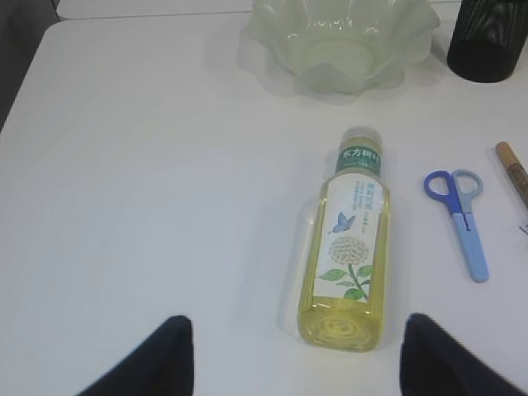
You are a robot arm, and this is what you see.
> If a line-scan sensor read this frame column by column starting from the left edge, which would it capture first, the bottle at [341, 305] or the blue scissors?
the bottle
> To set a block down between the blue scissors and the bottle at [341, 305] in the image, which side of the blue scissors should it go on, right or left?
left
